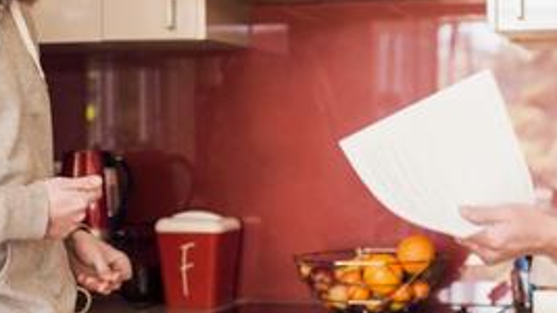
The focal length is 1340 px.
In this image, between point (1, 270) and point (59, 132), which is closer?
point (1, 270)

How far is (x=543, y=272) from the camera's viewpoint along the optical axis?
8.82 feet

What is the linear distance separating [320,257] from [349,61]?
0.49 metres

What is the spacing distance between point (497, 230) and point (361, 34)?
154cm

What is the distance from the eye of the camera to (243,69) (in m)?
3.12

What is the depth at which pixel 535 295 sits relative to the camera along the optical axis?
2.56 metres

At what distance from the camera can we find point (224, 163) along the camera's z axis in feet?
10.3

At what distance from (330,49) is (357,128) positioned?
0.19 meters

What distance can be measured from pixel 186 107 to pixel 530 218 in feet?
5.62

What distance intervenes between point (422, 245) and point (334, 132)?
0.41m

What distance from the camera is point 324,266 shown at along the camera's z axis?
271cm

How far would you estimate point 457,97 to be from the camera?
164 cm

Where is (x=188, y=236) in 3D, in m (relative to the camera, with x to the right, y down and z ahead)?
(-0.19, 0.17, 2.92)

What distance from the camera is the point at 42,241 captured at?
6.29 feet

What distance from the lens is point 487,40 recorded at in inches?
116

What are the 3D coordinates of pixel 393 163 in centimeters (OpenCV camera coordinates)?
(14, 1, 165)

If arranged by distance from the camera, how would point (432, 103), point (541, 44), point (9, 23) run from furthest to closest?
point (541, 44) > point (9, 23) > point (432, 103)

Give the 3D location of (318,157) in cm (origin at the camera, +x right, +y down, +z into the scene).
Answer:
(9, 0, 307)

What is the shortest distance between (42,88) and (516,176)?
749 millimetres

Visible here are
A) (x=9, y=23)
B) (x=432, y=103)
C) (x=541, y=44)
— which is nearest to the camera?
(x=432, y=103)

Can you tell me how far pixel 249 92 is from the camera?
3.12 metres

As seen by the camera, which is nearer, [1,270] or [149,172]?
[1,270]

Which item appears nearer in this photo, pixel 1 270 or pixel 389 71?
pixel 1 270
